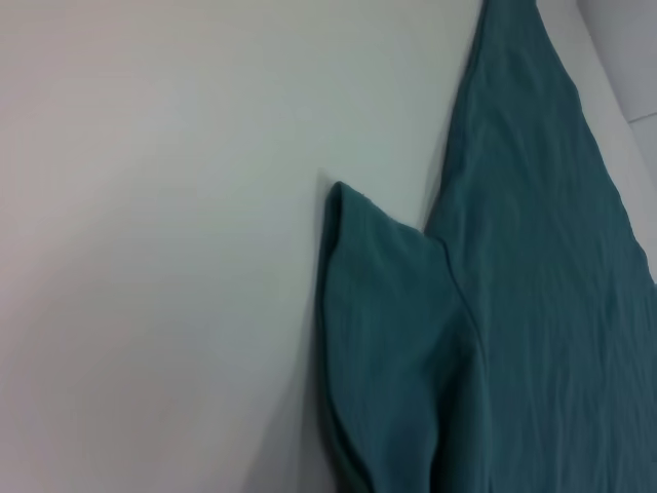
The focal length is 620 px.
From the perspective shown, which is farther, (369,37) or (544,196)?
(544,196)

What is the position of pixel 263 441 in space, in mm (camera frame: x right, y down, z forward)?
(-17, 56, 183)

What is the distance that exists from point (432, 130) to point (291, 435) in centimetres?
20.6

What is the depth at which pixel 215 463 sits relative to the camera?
0.547 ft

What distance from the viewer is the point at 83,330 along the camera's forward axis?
145mm

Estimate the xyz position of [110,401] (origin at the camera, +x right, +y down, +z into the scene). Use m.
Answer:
(-0.049, 0.035, 0.147)

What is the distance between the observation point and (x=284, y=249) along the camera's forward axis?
0.694 feet

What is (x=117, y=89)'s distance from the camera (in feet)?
0.56

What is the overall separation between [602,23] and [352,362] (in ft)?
2.77

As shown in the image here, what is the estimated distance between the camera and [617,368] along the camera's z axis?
1.773 feet

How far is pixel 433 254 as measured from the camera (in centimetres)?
29.7

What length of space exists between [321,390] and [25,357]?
103mm

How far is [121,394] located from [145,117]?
0.08 metres

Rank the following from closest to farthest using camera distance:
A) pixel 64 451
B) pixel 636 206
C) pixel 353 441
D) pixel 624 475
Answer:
pixel 64 451, pixel 353 441, pixel 624 475, pixel 636 206

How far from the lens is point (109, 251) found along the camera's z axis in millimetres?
156

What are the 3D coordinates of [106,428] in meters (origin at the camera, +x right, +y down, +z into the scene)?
(-0.049, 0.041, 0.144)

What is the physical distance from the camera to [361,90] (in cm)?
28.6

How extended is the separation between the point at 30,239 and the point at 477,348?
21.7cm

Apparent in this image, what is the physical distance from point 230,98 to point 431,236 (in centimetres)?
13.5

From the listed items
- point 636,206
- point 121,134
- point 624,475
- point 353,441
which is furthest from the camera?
point 636,206

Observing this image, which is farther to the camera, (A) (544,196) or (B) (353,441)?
(A) (544,196)

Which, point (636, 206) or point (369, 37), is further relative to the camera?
point (636, 206)

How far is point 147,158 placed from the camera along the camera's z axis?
17.3 centimetres
